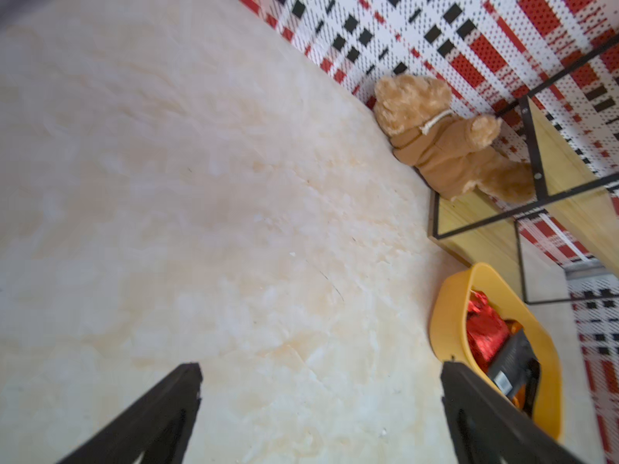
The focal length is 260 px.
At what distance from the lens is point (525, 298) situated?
533 millimetres

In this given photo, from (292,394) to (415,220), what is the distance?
32.4cm

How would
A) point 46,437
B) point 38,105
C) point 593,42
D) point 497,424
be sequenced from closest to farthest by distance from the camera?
point 497,424
point 46,437
point 38,105
point 593,42

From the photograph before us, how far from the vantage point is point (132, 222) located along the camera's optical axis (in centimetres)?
24.4

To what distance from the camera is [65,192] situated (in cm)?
22.7

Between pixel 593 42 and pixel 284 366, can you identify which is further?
pixel 593 42

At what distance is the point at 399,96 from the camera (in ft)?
1.307

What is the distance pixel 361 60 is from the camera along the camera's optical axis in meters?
0.445

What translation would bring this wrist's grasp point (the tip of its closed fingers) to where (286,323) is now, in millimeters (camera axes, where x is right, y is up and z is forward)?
(-27, -44, 191)

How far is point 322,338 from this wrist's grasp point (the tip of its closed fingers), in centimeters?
21.7

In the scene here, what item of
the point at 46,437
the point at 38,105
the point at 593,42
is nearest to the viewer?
the point at 46,437

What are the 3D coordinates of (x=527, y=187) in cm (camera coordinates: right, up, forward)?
(35.8, 6.8, 41.3)

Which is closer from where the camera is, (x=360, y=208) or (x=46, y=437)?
(x=46, y=437)

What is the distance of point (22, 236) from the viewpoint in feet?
0.678

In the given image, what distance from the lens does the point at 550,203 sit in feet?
1.024

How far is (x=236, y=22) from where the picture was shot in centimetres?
38.3

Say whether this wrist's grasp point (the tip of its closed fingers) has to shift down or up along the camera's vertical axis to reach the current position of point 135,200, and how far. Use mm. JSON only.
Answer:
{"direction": "up", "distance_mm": 77}

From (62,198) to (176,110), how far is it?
0.450ft

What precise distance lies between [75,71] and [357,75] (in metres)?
0.394

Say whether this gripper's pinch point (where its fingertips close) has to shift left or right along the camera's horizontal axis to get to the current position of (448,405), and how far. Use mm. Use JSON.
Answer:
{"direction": "right", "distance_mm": 46}

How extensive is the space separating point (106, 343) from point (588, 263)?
3.435 feet

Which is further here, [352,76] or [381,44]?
[352,76]

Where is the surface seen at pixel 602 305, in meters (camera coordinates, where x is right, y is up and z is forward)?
(0.778, -0.182, 0.663)

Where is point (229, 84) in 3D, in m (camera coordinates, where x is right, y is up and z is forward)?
(-0.103, 0.181, 0.343)

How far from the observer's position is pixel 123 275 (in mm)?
230

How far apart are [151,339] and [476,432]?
238 millimetres

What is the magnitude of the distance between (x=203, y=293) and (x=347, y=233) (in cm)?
19.9
